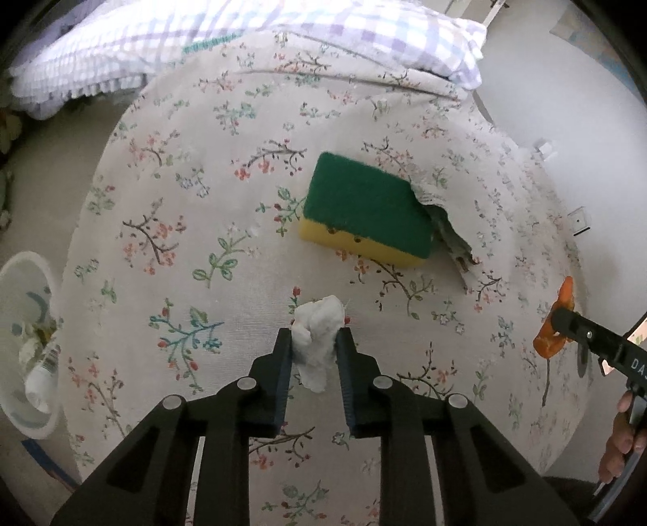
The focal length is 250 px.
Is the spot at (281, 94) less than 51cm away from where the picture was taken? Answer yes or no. yes
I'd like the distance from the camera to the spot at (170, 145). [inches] 6.4
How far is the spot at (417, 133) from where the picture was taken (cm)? 23.1
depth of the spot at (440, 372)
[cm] 14.9
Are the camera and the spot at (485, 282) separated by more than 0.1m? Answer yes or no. yes
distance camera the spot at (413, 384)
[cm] 14.2
